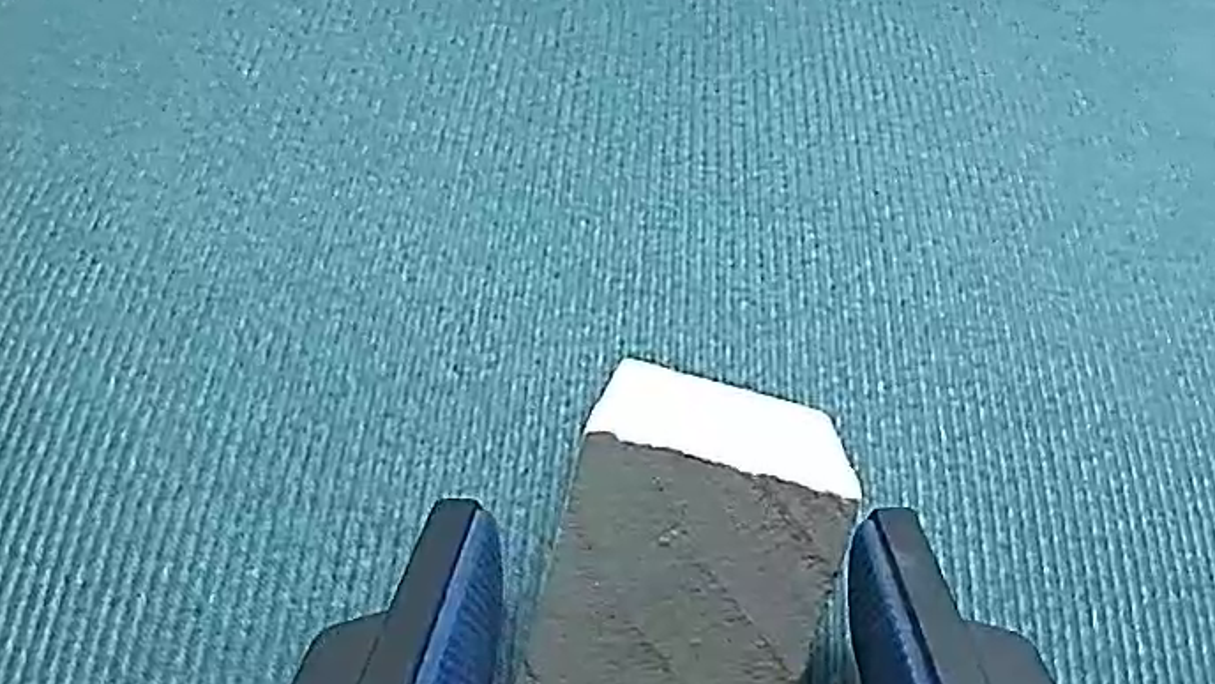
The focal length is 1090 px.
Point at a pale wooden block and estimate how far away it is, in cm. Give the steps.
Pixel: (709, 499)
Edges: (552, 553), (816, 626)
Size in pixels = √((816 - 552)² + (626 - 553)²) = 274 px
Actual size ≈ 2.9 cm
Depth = focal length · actual size / size in pixels = 1090 · 2.9 / 274 = 11.5 cm
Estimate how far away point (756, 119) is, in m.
0.190
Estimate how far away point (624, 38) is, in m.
0.199
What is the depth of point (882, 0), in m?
0.221
